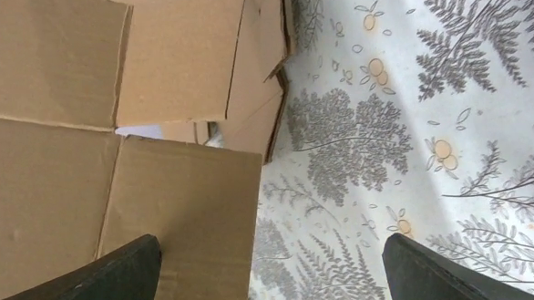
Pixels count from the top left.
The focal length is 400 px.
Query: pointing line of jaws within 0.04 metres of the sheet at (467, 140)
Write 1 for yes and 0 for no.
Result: 0
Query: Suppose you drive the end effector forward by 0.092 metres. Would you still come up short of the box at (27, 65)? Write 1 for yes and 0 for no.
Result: 0
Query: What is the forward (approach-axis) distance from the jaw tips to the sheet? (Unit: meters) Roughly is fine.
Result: 0.05 metres forward.
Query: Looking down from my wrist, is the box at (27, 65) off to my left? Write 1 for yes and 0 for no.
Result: 1
